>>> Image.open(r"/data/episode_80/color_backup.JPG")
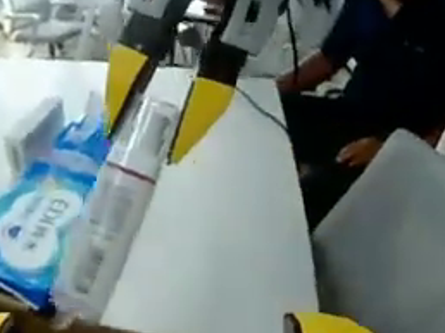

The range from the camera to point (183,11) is 196mm.
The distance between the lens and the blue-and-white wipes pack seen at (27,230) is 302mm.
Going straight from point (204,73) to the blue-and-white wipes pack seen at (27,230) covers 236mm.
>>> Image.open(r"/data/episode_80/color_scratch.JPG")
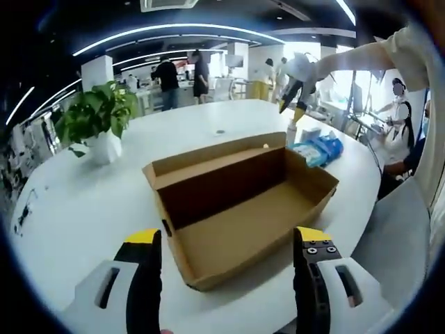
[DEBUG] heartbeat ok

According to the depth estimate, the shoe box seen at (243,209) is 288mm from the camera.
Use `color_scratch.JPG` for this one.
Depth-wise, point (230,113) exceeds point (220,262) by 636mm.
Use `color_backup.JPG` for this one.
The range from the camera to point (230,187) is 462mm.
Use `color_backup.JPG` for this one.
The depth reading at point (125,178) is 178mm.
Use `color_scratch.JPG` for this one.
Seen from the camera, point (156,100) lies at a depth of 2557mm.
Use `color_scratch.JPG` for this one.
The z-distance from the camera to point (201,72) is 2374mm.
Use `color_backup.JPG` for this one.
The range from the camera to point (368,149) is 867mm.
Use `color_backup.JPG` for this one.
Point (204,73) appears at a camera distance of 184mm.
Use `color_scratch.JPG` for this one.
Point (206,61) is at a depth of 2389mm.
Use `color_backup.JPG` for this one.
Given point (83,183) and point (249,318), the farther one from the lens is point (83,183).
